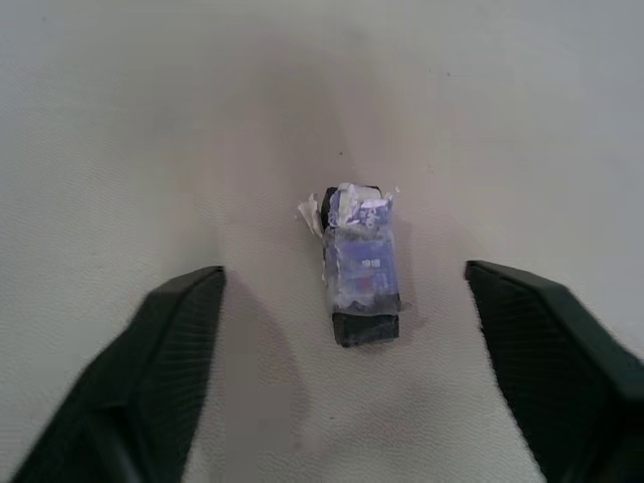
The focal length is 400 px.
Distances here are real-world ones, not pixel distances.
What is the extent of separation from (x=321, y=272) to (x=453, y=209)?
48 mm

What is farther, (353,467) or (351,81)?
(351,81)

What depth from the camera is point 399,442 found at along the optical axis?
0.099 metres

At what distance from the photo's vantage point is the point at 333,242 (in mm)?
99

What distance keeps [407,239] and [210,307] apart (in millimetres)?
61

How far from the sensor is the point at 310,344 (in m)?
0.104

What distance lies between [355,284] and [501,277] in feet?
0.106

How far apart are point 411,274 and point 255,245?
4.5 centimetres

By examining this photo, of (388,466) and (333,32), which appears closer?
(388,466)

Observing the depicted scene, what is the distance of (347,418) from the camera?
0.099 metres

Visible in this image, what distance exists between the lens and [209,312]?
0.281ft

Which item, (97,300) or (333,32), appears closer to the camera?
(97,300)

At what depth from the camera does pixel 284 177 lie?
118 millimetres

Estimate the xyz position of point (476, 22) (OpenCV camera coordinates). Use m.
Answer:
(0.064, -0.087, 0.157)

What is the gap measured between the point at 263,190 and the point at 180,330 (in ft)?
0.180

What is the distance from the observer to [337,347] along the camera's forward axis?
0.105m

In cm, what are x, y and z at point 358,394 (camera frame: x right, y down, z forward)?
(1.1, 4.0, 10.2)

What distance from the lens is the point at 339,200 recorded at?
0.101 meters

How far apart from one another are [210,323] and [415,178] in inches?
3.06

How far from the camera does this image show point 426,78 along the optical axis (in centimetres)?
14.2

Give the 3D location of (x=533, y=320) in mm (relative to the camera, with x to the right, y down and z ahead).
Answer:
(40, 15, 73)
